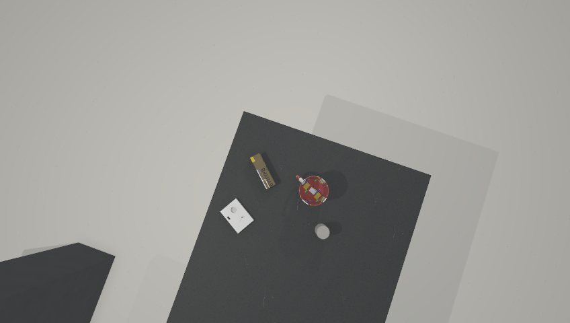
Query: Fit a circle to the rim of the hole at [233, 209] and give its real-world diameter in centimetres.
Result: 2.0
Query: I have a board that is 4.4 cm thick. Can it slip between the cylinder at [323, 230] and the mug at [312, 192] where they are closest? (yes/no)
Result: Yes
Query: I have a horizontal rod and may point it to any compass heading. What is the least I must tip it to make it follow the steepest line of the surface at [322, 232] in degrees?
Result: 0
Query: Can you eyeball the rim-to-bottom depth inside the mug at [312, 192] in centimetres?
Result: 10.6
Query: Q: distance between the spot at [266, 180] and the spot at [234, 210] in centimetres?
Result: 15.7
